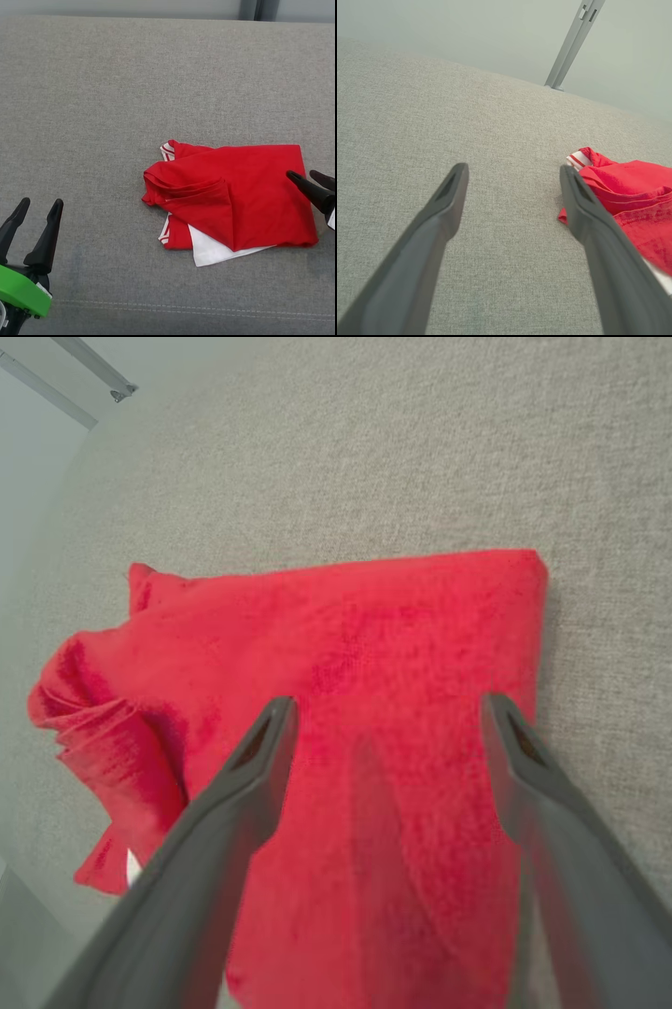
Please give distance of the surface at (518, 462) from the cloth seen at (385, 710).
10.3cm
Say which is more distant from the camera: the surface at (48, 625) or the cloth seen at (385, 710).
the surface at (48, 625)
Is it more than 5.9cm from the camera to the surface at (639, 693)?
yes
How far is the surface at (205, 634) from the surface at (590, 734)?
13.2cm
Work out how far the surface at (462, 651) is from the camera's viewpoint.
12.2cm
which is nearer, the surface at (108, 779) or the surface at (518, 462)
the surface at (518, 462)
